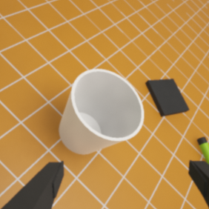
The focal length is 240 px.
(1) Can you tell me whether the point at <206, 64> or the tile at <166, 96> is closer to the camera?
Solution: The tile at <166, 96>, it seems.
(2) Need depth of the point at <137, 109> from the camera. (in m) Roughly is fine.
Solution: The depth is 0.29 m.
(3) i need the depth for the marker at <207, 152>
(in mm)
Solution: It's about 408 mm away.
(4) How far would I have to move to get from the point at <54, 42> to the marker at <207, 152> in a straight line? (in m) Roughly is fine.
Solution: Close to 0.32 m.
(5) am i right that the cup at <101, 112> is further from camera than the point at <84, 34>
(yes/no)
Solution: no
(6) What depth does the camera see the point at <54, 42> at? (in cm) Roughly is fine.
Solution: 39 cm from the camera.
